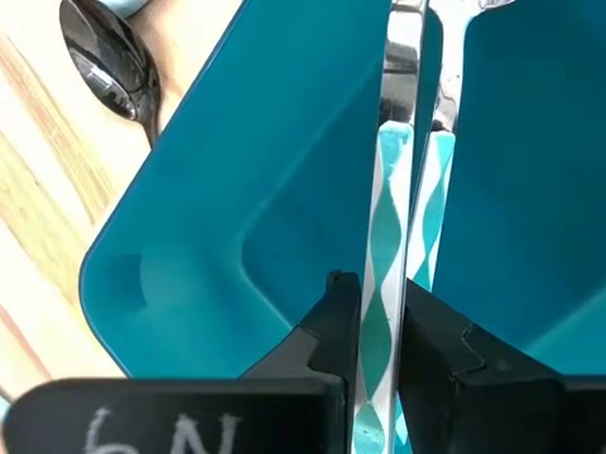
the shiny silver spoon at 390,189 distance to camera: 7.5 centimeters
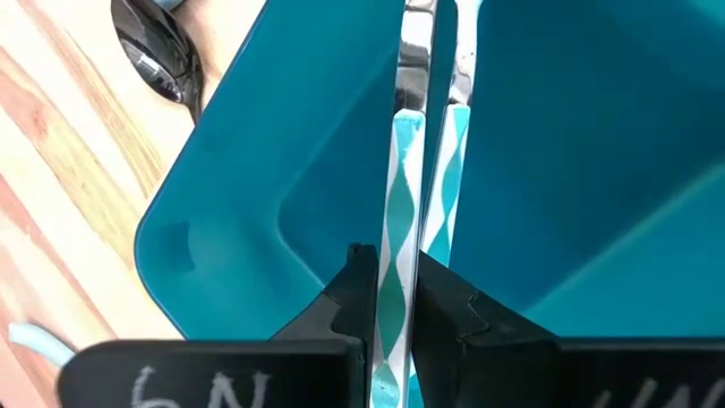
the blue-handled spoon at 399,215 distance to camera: 7.6 centimeters
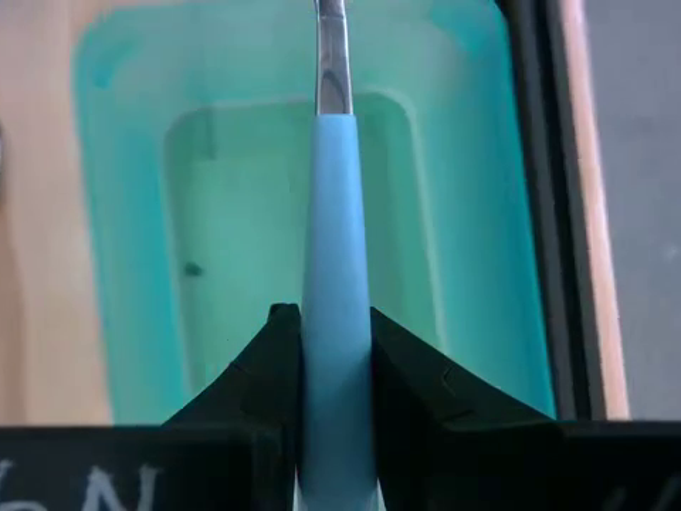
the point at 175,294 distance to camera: 19.2 centimeters
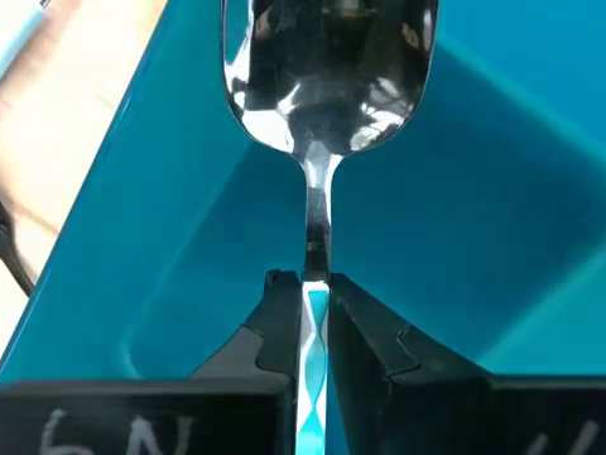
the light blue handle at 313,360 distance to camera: 9.7 centimeters
